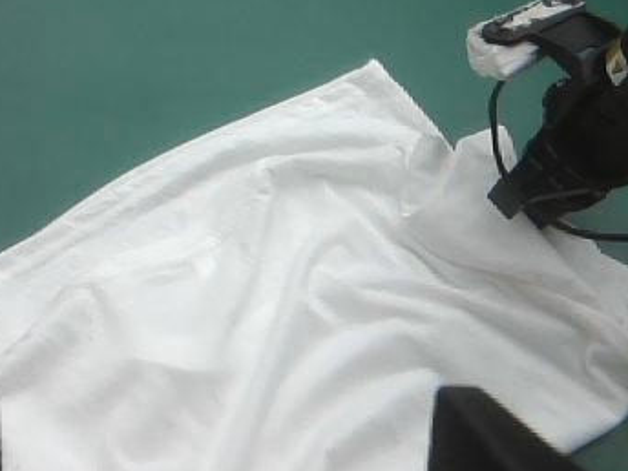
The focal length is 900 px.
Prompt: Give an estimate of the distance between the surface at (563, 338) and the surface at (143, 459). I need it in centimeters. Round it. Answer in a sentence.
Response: The estimated distance from the surface at (143, 459) to the surface at (563, 338) is 27 cm.

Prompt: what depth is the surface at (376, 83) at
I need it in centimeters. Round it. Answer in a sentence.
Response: The camera's distance to the surface at (376, 83) comes out to 69 cm.

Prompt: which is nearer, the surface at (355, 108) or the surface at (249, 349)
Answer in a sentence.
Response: Comparing how far the surface at (355, 108) and the surface at (249, 349) are from the camera, the nearer is the surface at (249, 349).

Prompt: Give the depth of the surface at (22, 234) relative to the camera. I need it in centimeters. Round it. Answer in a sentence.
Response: Measured from the camera, the surface at (22, 234) is 57 cm away.

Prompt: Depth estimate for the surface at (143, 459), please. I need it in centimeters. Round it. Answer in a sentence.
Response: The camera sees the surface at (143, 459) at a depth of 51 cm.

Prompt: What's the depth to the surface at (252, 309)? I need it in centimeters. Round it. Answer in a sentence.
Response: In this image, the depth of the surface at (252, 309) is roughly 57 cm.

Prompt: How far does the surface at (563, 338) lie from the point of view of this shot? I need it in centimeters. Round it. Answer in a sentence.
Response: The camera sees the surface at (563, 338) at a depth of 59 cm.

